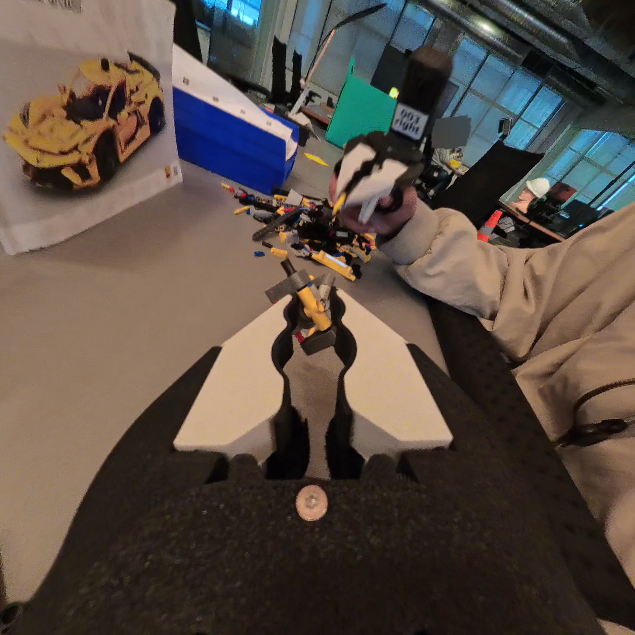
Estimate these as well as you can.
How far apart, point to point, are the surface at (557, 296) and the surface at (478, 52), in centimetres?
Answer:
Around 713.8 cm, point to point.
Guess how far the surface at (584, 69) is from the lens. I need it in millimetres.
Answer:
I'd estimate 4043 mm.
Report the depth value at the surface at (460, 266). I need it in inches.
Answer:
About 15.6 in from the camera.
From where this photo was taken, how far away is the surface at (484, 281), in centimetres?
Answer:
The depth is 40.0 cm.
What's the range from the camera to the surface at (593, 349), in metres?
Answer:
It's about 0.321 m away.
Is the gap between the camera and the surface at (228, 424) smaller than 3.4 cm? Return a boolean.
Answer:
false
